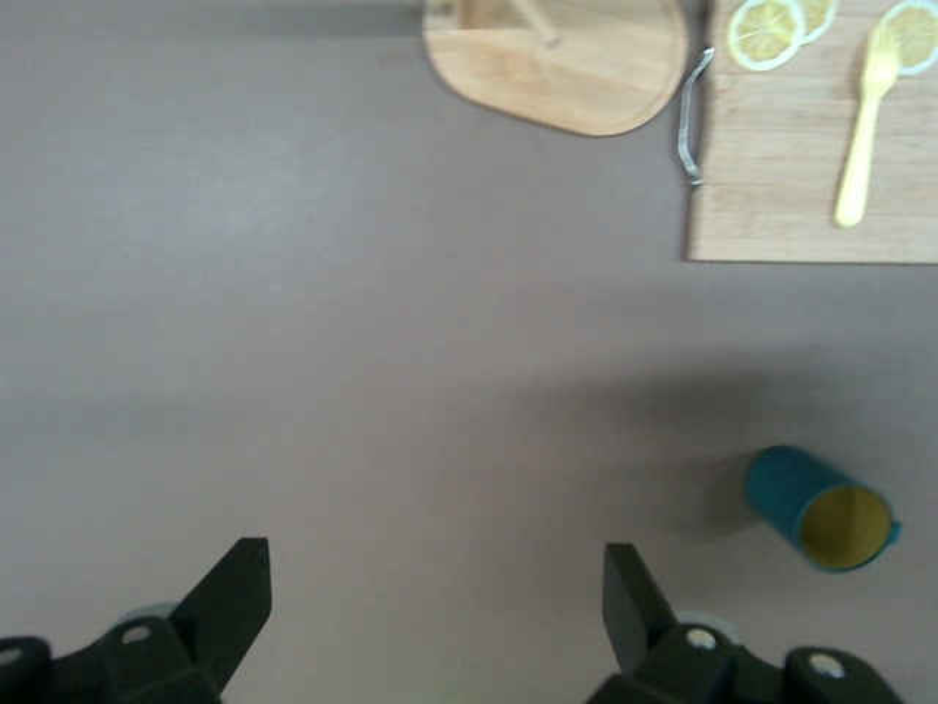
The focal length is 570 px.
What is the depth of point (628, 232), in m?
0.511
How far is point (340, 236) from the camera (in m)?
0.503
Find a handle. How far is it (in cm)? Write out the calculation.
Position in the image: (855, 187)
Edge pixels: (846, 226), (874, 100)
Apparent size = sqrt((874 - 846)^2 + (226 - 100)^2) = 129 px
Actual size ≈ 10.4 cm
Distance = focal length * actual size / apparent size = 570 * 10.4 / 129 = 46.0 cm
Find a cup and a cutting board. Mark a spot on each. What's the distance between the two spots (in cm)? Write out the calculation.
Cup: pixel (839, 521), depth ≈ 50.9 cm
Cutting board: pixel (777, 131), depth ≈ 48.1 cm
Offset in the image plane ≈ 34.8 cm
Depth offset = 50.9 - 48.1 = 2.8 cm
Straight-line distance = sqrt(offset in the image plane^2 + depth offset^2) = sqrt(34.8^2 + 2.8^2) = 34.9 cm
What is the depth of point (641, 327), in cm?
52.8
